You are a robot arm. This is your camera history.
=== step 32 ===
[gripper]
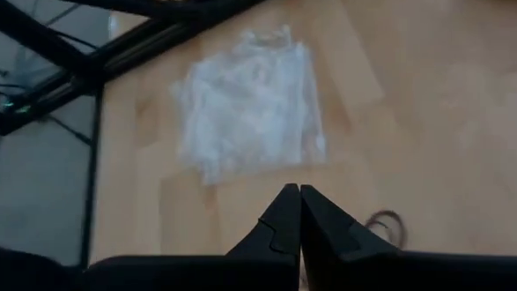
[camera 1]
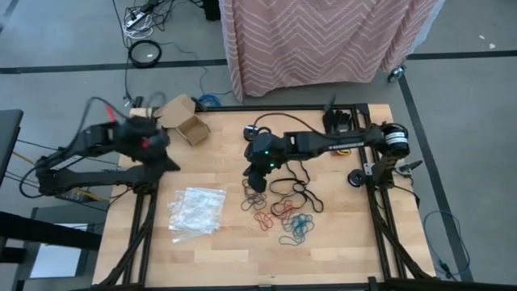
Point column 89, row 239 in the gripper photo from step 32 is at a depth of 40 cm.
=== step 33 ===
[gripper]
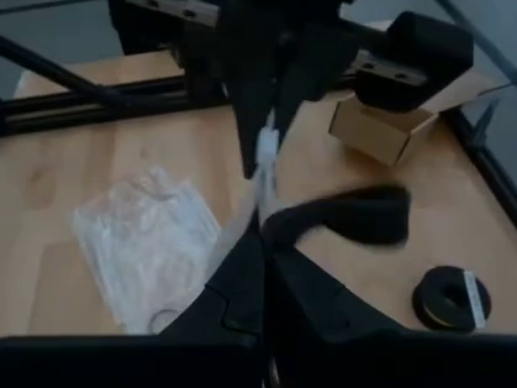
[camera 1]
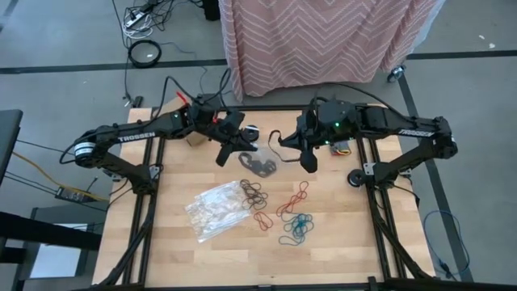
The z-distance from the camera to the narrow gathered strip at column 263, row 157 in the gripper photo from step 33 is 18 cm.
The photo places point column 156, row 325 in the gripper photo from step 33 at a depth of 45 cm.
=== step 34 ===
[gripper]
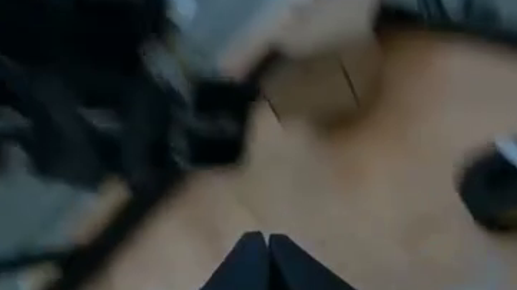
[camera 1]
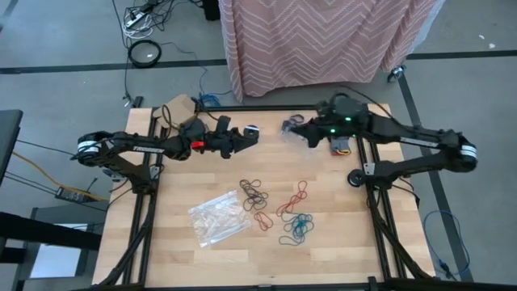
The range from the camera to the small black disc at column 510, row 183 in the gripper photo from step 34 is 36 cm.
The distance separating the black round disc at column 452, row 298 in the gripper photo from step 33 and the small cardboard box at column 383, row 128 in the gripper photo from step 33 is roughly 21 cm.
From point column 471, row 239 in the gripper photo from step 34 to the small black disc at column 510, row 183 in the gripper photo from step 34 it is 6 cm.
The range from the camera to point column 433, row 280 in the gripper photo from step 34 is 38 cm.
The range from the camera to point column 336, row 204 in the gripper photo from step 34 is 49 cm.
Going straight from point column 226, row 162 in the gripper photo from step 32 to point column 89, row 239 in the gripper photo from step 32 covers 23 cm.
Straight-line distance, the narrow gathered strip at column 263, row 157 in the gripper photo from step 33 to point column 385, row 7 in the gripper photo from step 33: 239 cm.
